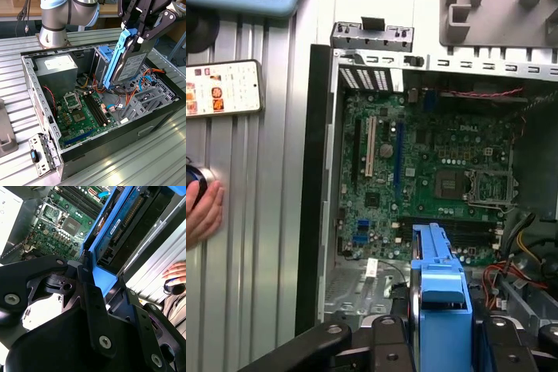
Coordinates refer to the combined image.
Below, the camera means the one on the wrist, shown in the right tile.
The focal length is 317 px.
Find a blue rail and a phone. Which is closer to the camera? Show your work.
Blue rail: pixel (440, 280), depth ≈ 13.5 cm
Phone: pixel (208, 88), depth ≈ 46.2 cm
Compare the depths: 13.5 < 46.2
Answer: blue rail
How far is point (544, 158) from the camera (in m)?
0.363
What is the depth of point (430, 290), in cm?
12.8
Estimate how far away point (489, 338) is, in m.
0.101
